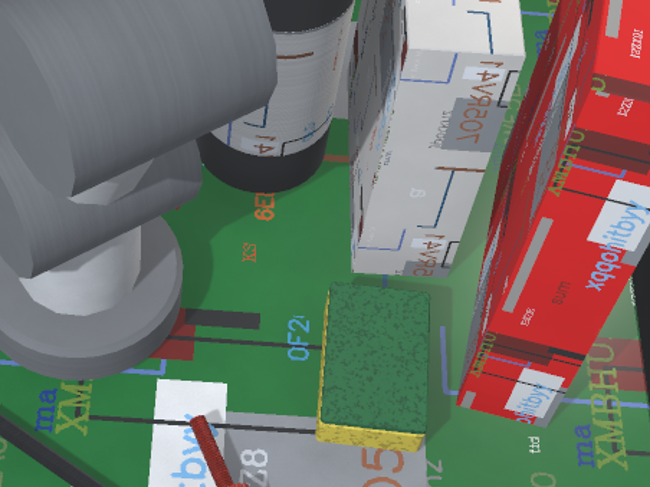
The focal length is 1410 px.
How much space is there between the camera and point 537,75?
2.808 ft

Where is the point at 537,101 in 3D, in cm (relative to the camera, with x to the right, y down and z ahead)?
(12.2, -8.2, 81.8)

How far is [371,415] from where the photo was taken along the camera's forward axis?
2.635 ft

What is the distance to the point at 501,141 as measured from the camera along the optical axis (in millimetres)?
967

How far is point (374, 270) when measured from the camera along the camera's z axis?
890mm

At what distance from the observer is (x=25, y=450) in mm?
791

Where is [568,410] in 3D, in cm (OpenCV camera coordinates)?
(14.7, 10.1, 85.6)

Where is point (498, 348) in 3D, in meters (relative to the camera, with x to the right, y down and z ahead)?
(0.096, 0.058, 0.787)

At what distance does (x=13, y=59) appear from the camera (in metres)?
0.58

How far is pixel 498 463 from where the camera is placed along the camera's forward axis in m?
0.83

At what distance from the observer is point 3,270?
0.82m

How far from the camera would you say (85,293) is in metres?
0.79
